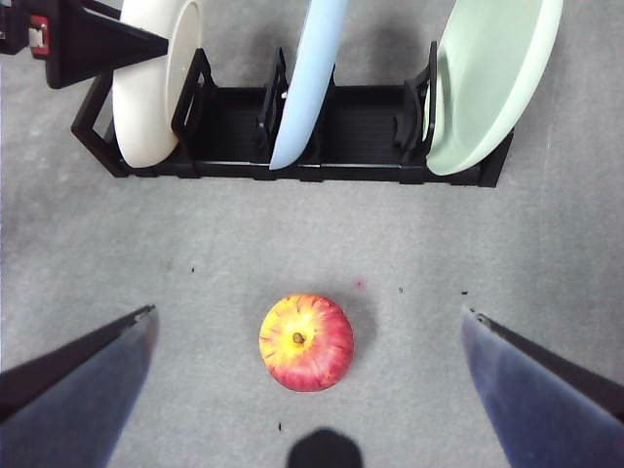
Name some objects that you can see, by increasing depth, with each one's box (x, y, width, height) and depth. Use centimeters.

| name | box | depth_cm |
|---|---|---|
| red and yellow apple | [259, 294, 95, 98] | 31.5 |
| cream plate | [113, 0, 90, 168] | 34.1 |
| light green plate | [427, 0, 137, 176] | 35.4 |

